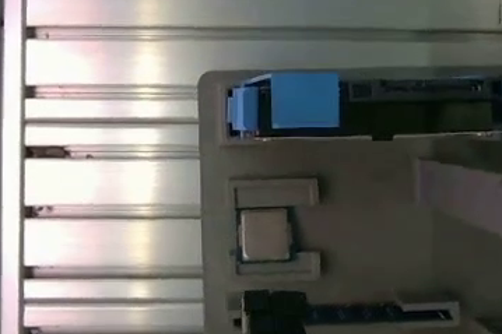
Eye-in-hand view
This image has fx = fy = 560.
[request] will need to grip the small silver chip, how wide is it
(in cm) Leave out the unit.
[reply] 3.4
[request] What is the depth value of the disk, in cm? Leave out the unit.
[reply] 21.9
[request] How much distance lies between the disk at pixel (381,98) and the small silver chip at pixel (264,236), point to point, in cm? Leave out the unit.
[reply] 16.5
